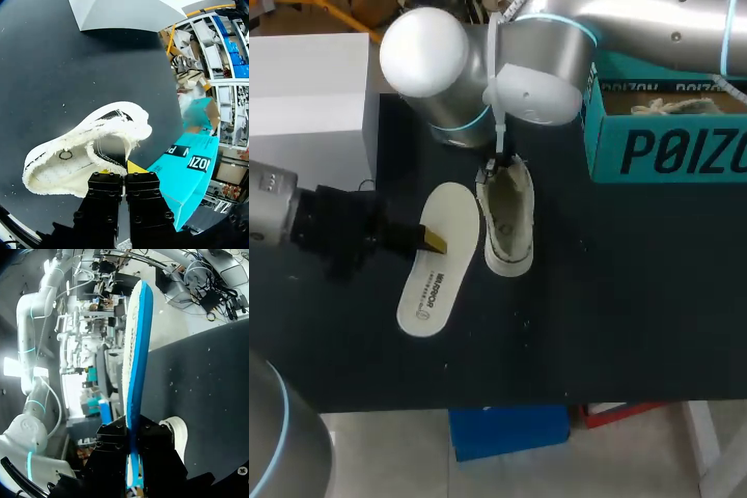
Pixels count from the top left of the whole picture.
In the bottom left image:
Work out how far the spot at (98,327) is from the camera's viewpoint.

Around 366 centimetres.

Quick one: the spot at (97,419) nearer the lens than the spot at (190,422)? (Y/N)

N.

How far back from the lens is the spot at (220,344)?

Around 13 centimetres.

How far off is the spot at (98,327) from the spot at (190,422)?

Around 404 centimetres.

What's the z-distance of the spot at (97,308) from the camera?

Around 195 centimetres.

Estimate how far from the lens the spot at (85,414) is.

Around 191 centimetres.

